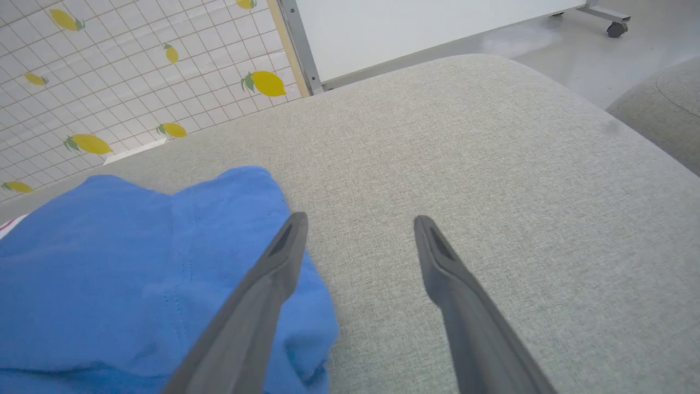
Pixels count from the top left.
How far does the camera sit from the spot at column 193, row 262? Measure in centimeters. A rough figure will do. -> Looks like 18 centimeters.
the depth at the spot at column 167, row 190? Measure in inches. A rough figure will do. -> It's 11 inches away.
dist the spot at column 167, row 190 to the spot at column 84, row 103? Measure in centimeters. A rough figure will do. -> Close to 75 centimeters.
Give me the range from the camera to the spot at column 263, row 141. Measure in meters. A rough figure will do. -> Estimated at 0.31 meters.
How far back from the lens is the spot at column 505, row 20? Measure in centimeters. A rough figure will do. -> Depth: 102 centimeters.
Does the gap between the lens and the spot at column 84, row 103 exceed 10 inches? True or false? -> true
